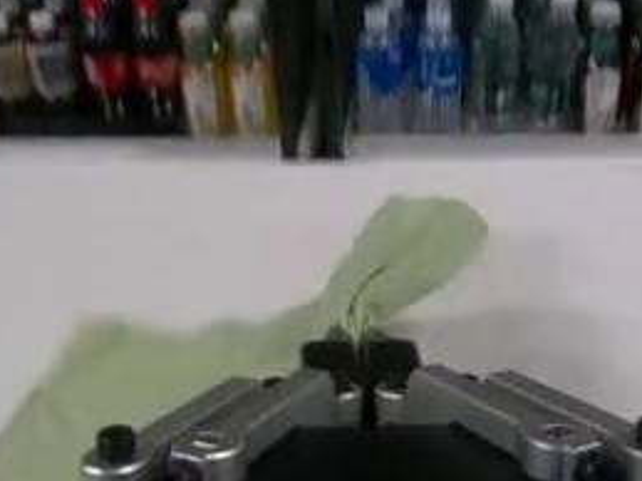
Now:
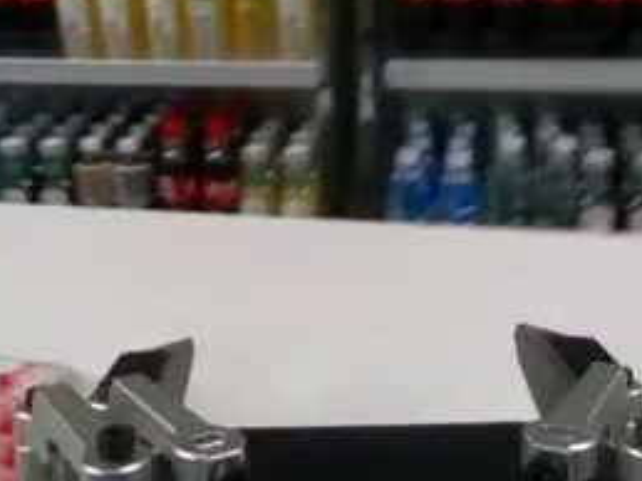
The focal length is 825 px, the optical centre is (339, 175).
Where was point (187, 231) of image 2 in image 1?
[30, 195]
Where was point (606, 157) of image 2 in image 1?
[612, 10]
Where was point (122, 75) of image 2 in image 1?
out of view
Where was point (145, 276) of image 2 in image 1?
out of view
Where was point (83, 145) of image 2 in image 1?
out of view
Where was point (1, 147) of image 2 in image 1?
out of view
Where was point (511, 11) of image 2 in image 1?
out of view
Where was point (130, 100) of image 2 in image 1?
out of view
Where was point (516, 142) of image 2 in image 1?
out of view
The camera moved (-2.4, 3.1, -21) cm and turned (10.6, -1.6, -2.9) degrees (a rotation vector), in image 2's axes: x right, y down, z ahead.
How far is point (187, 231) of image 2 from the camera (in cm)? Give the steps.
Same point in image 1: (30, 195)
Lens distortion: small
Corrected for the turn = (30, 195) rotated by (-10.6, 1.6, 2.9) degrees = (46, 334)
Shift in x = 46 - 187 = -141 px
Pixels from centre = 46 - 339 = -293 px
Depth = (focal length * move right - pixels from centre * move ahead) / shift = (825 * (-2.4) - (-293) * (-21)) / (-141) = (-1980 - 6153) / (-141) = -8133 / (-141) = 57.7 cm
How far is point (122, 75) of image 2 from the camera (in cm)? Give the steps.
Same point in image 1: out of view, so can't triangulate
Depth ≈ 133.2 cm
